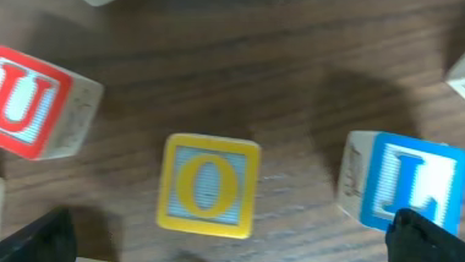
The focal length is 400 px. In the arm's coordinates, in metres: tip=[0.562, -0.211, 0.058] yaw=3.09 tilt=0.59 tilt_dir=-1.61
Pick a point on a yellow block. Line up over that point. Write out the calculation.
Yellow block: at (209, 164)
Spot straight below the gripper: (225, 213)
Gap right in the picture ≈ -0.005 m
Gap up in the picture ≈ 0.015 m
Picture right, in the arm's axes = (cos(yaw), sin(yaw)) = (cos(3.09), sin(3.09)) = (-0.999, 0.052)
Picture up, in the arm's axes = (-sin(yaw), cos(yaw)) = (-0.052, -0.999)
Move = gap right × picture right + gap up × picture up = -0.005 × (-0.999, 0.052) + 0.015 × (-0.052, -0.999) = (0.004, -0.015) m
New position = tip + move = (0.562, -0.211) + (0.004, -0.015) = (0.566, -0.226) m
Length of the move = √(0.004² + (-0.015)²) = 0.016 m
Already lined up (within 0.02 m)? 0.016 < 0.02, so yes
